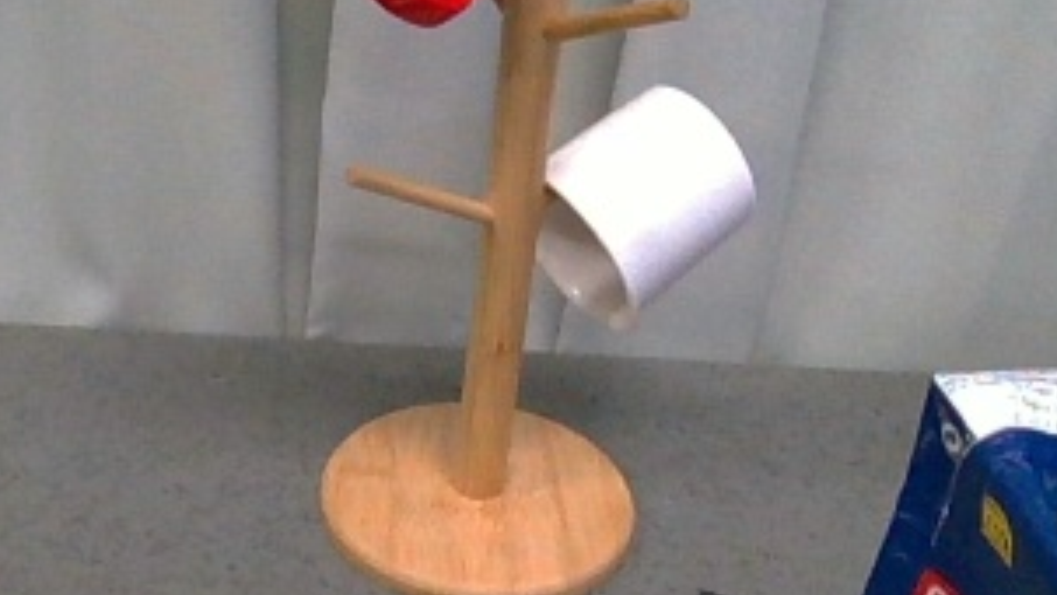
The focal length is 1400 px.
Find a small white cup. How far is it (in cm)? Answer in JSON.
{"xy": [652, 190], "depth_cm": 49.6}
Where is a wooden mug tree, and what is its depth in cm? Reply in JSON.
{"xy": [474, 505], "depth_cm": 56.8}
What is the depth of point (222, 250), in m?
0.669
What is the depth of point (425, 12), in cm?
40.1
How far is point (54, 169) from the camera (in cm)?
65.3
